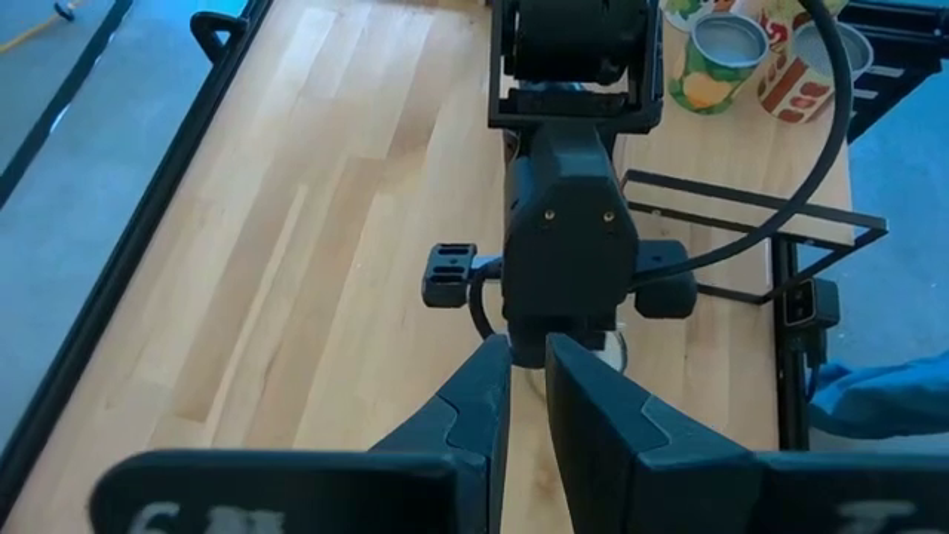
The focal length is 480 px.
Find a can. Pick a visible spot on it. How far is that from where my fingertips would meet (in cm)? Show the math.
Where the fingertips would meet: pixel (523, 356), depth ≈ 11.0 cm
Can: pixel (727, 46), depth ≈ 41.0 cm
Forward = object depth - fingertip depth = 41.0 - 11.0 = 30.0 cm
Right of the fingertips ≈ 20.4 cm
Down from the fingertips ≈ -21.4 cm
Straight-line distance = sqrt(forward^2 + right^2 + down^2) = sqrt(30.0^2 + 20.4^2 + (-21.4)^2) = 42.1 cm
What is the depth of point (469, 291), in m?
0.330
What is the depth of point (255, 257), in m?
0.550
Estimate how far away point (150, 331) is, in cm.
51.6
